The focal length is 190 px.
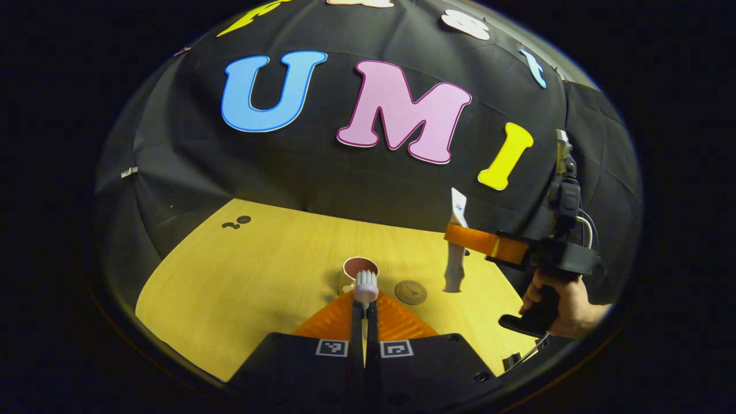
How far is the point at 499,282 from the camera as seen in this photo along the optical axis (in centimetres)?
49.6

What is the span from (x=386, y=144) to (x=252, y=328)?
628 mm

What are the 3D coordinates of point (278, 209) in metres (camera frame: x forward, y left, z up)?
(0.664, 0.350, 0.009)

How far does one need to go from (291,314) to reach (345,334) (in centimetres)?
32.3

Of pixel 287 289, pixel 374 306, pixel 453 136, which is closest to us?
pixel 374 306

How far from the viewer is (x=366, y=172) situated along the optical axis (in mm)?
571

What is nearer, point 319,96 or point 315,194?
point 319,96

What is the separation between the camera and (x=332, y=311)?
0.104m

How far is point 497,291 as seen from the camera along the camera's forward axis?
45.2 cm

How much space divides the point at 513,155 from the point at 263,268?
2.977ft

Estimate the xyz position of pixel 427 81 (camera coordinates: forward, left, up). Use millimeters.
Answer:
(375, -170, 415)

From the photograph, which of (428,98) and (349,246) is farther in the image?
(349,246)

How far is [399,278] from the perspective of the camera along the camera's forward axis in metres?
0.481

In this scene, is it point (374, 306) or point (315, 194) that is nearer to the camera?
point (374, 306)

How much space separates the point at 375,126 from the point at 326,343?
53.3 cm

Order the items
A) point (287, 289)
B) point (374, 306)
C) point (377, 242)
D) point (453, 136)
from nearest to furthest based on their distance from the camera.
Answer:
point (374, 306) < point (287, 289) < point (453, 136) < point (377, 242)

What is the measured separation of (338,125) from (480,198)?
59.2 cm

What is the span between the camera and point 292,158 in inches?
20.74

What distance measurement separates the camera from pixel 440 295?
0.433 meters

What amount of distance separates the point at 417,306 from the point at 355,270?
0.635 feet

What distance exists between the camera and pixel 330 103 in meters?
0.417

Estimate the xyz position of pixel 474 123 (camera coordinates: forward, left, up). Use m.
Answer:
(0.454, -0.343, 0.319)

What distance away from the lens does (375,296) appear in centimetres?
11.9
